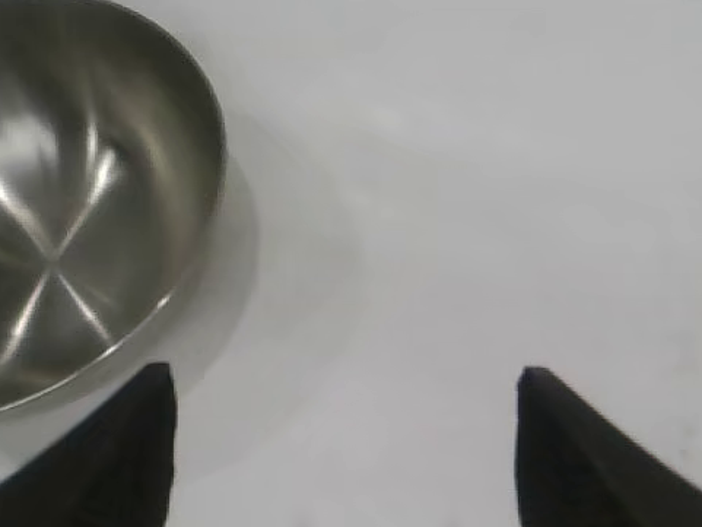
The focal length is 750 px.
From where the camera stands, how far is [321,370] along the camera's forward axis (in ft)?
1.199

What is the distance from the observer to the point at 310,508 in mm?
338

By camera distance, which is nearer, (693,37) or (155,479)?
(155,479)

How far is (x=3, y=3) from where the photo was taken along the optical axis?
0.380 metres

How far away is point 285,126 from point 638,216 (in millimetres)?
200

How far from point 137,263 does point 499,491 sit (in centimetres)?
21.2

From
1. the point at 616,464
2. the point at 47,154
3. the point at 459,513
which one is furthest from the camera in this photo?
the point at 47,154

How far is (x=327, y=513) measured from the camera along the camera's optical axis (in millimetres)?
337

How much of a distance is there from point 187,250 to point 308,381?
0.304 ft

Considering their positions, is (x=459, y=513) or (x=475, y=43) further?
(x=475, y=43)

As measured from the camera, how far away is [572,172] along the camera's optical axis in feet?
1.324

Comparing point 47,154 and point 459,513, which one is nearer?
point 459,513

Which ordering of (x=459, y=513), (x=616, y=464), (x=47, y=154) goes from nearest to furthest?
1. (x=616, y=464)
2. (x=459, y=513)
3. (x=47, y=154)

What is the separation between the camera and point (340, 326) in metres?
0.375

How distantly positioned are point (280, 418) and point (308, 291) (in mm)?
66

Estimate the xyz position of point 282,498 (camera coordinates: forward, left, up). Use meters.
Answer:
(0.341, 0.031, -0.104)

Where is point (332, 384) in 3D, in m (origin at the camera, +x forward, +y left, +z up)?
(0.362, 0.009, -0.058)

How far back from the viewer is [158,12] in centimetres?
48.2

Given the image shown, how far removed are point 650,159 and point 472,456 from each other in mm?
188

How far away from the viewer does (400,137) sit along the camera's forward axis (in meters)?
0.422

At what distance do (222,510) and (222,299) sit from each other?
10.2 cm

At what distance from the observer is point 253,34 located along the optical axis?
465 millimetres

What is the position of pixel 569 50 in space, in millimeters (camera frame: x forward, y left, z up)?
(440, -130, 126)
